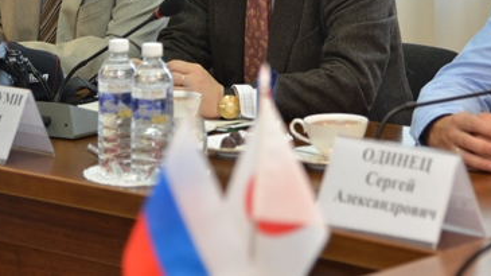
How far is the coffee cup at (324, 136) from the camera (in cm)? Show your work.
Edge pixels: (289, 129), (366, 129)
Physical size ≈ 12.3 cm
Size in pixels = 366 - 289 = 77 px
Focal length ≈ 1860 px
Distance from the camera = focal length · physical size / size in pixels = 1860 · 12.3 / 77 = 297.1 cm
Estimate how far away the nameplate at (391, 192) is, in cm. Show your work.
Edge pixels: (318, 196), (484, 230)
Physical size ≈ 22.4 cm
Size in pixels = √((484 - 318)² + (230 - 196)²) = 169 px
Distance from the camera = focal length · physical size / size in pixels = 1860 · 22.4 / 169 = 246.5 cm
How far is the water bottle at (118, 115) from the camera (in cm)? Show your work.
Edge pixels: (116, 38), (116, 175)
Physical size ≈ 21.2 cm
Size in pixels = 175 - 38 = 137 px
Distance from the camera = focal length · physical size / size in pixels = 1860 · 21.2 / 137 = 287.8 cm
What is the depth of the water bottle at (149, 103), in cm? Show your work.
Edge pixels: (152, 42), (152, 180)
Physical size ≈ 21.1 cm
Size in pixels = 180 - 42 = 138 px
Distance from the camera = focal length · physical size / size in pixels = 1860 · 21.1 / 138 = 284.4 cm
